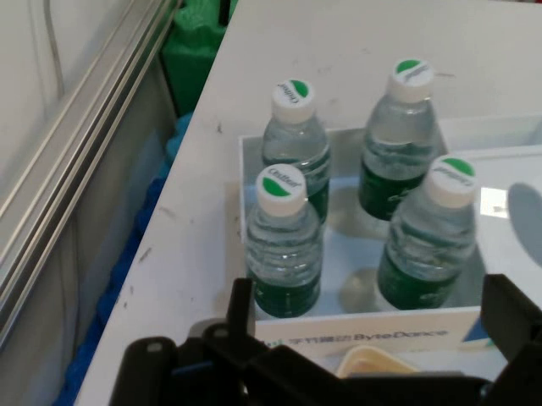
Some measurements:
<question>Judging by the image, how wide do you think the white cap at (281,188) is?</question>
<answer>3.1 centimeters</answer>
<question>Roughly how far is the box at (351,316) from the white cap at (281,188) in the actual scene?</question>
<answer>12.6 centimeters</answer>
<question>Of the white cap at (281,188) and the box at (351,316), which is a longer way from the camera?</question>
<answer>The box</answer>
